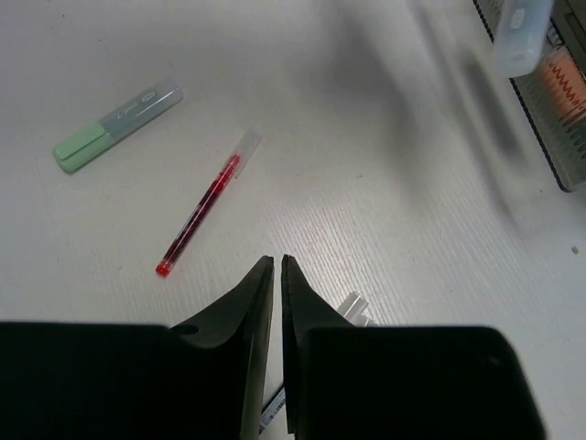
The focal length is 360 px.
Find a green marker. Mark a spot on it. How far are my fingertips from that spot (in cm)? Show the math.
Where the fingertips would meet: pixel (278, 265), depth ≈ 14.9 cm
Green marker: pixel (117, 126), depth ≈ 30.0 cm
Forward = object depth − fingertip depth = 30.0 − 14.9 = 15.1 cm
Right of the fingertips ≈ -14.2 cm
Down from the fingertips ≈ -10.0 cm
Straight-line distance = √(forward² + right² + down²) = √(15.1² + (-14.2)² + (-10.0)²) = 23.0 cm
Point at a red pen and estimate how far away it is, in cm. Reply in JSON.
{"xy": [200, 214], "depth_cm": 28.6}
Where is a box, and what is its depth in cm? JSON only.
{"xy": [559, 119], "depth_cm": 25.6}
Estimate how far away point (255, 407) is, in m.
0.092
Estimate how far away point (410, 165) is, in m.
0.311
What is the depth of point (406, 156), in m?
0.313
